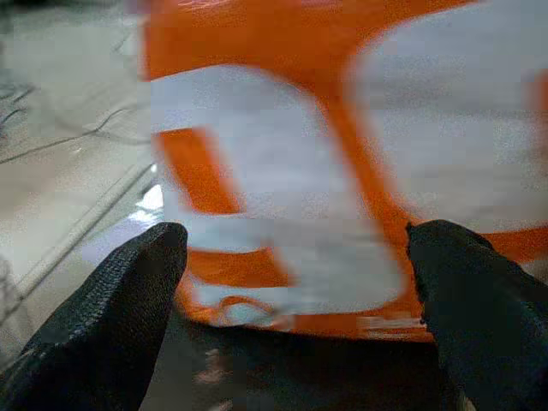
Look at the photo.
| the spot at pixel (311, 174) z-depth | 8.0 inches |
| the spot at pixel (370, 52) vs the spot at pixel (353, 269) farther | The spot at pixel (353, 269) |
| which farther the spot at pixel (314, 215) or the spot at pixel (128, 219) | The spot at pixel (128, 219) |
